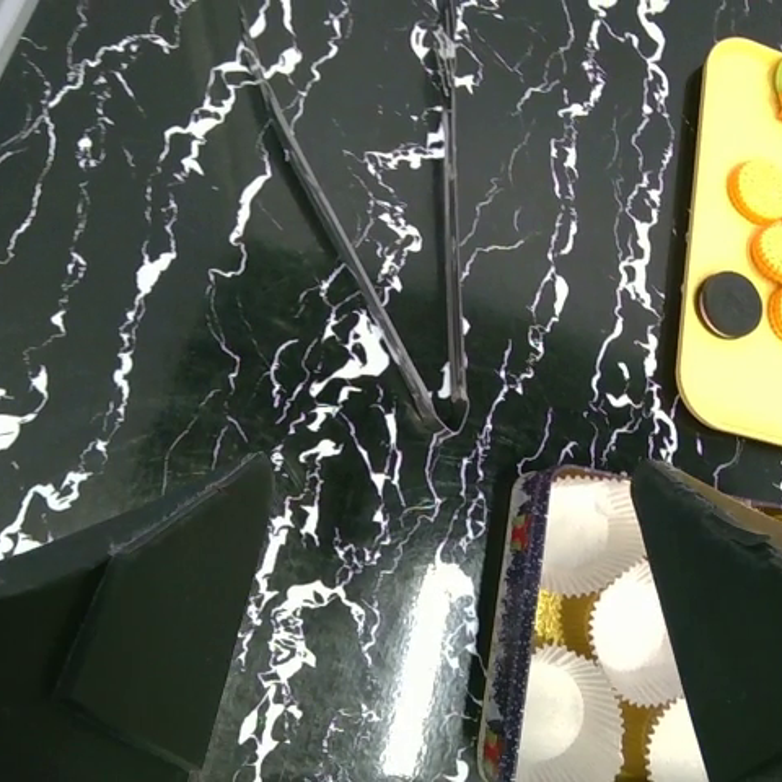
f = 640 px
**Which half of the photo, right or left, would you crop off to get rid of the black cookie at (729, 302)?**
right

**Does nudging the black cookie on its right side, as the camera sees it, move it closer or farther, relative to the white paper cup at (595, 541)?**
closer

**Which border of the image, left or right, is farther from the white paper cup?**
left

